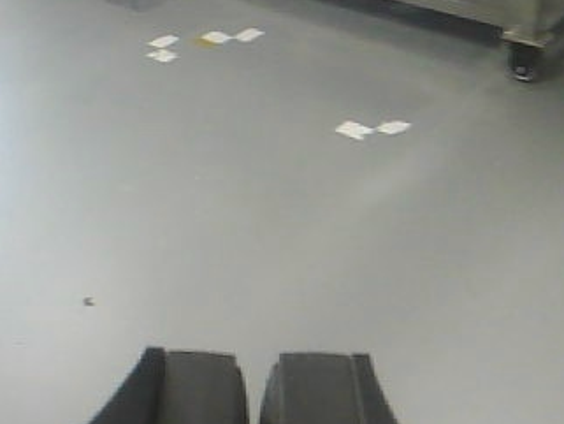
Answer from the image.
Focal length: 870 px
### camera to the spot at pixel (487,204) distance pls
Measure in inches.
61.2 inches from the camera.

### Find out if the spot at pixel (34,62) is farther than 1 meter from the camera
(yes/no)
yes

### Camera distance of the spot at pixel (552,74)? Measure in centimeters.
191.5 centimeters from the camera.

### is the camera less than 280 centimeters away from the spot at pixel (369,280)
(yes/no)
yes

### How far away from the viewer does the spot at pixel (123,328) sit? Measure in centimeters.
I'd say 135.2 centimeters.

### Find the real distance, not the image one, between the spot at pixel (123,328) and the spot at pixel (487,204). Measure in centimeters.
About 66.8 centimeters.

